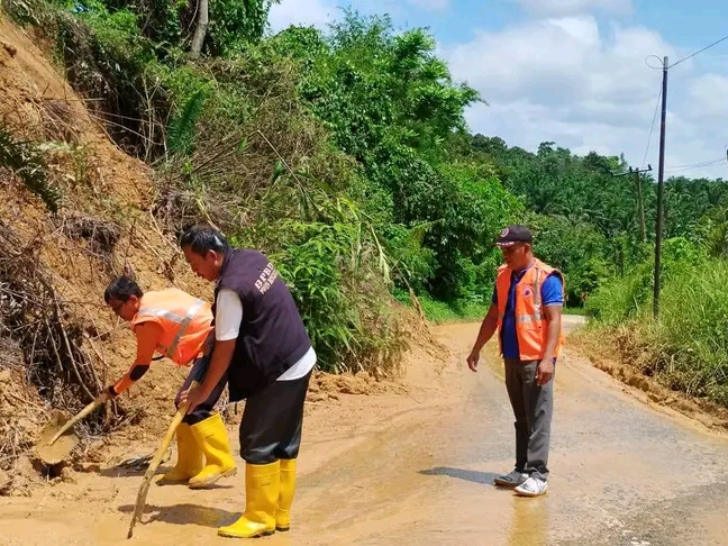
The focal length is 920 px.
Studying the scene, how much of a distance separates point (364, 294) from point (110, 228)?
301 centimetres

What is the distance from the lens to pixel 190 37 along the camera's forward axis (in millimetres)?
14557

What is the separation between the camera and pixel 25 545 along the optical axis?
420 cm

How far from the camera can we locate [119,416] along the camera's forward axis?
6452 millimetres

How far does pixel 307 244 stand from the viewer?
923 cm

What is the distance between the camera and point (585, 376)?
11.7 m

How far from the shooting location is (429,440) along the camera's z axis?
731 centimetres

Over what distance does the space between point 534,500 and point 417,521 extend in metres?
0.89

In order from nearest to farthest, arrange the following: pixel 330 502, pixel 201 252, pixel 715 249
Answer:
1. pixel 201 252
2. pixel 330 502
3. pixel 715 249

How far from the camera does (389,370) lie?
9539 mm

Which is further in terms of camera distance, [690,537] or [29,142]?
[29,142]

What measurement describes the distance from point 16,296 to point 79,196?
222 centimetres

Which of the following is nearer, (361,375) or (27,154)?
(27,154)

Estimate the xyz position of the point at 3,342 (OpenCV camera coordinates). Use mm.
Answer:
(-2288, 439, 5772)

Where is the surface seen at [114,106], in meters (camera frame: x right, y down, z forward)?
(-2.98, -1.99, 10.89)

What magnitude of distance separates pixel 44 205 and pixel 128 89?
4022 millimetres

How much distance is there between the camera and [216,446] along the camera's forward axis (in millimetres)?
5464

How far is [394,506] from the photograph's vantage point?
5.40 metres

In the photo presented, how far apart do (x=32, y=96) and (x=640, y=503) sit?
6416 millimetres

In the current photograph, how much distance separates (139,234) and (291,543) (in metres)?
4.64

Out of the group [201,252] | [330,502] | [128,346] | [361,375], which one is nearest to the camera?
[201,252]

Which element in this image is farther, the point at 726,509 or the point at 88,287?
the point at 88,287

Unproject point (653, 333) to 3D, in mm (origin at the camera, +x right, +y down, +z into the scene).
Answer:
(3675, 765, 11954)
